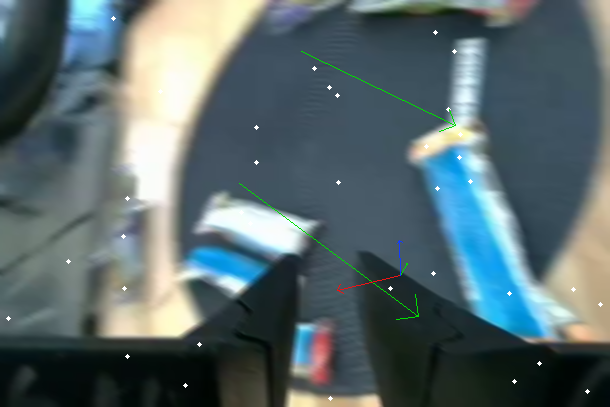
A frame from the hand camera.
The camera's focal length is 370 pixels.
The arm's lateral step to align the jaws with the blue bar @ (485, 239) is 8.9 cm to the right.
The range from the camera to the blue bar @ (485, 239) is 19.0 cm.
